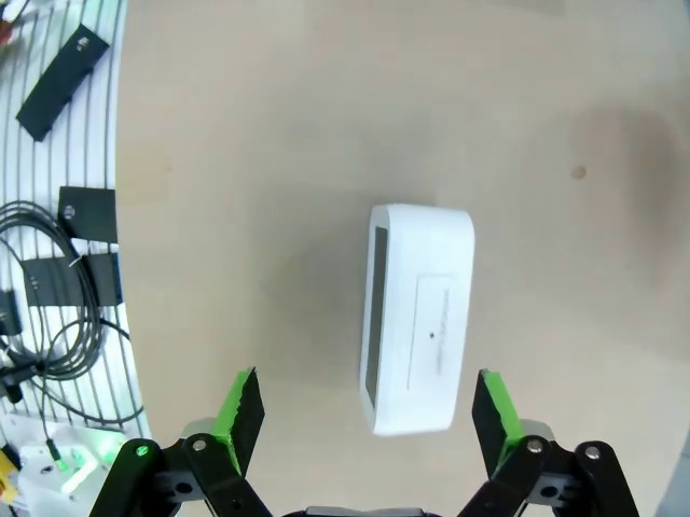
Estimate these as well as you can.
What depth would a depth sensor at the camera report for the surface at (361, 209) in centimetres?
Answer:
About 26.4 centimeters
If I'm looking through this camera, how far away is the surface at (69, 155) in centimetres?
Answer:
About 37.7 centimeters
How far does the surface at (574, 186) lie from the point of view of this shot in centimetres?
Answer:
About 27.1 centimeters
